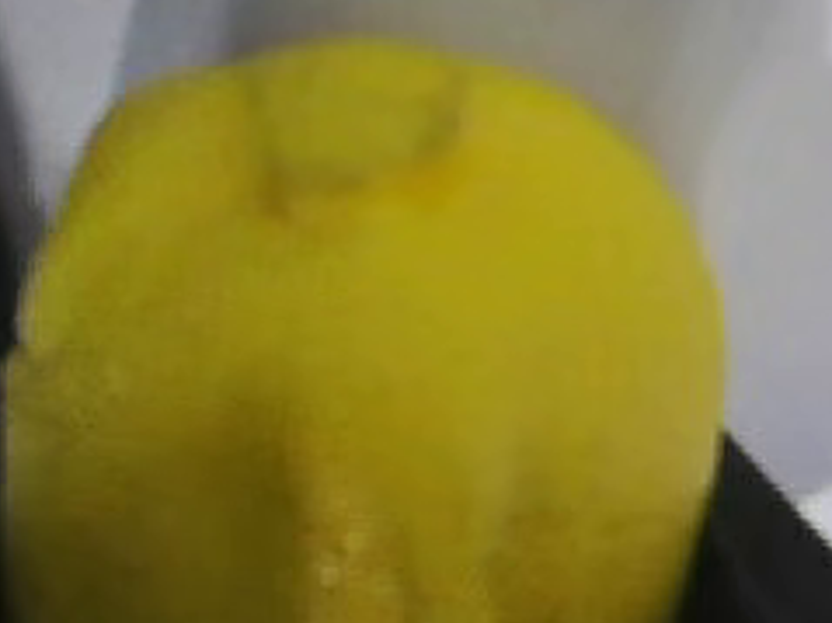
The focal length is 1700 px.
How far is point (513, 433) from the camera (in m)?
0.087
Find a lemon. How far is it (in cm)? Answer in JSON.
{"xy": [367, 356], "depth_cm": 8.5}
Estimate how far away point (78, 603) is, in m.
0.091
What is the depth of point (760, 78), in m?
0.107
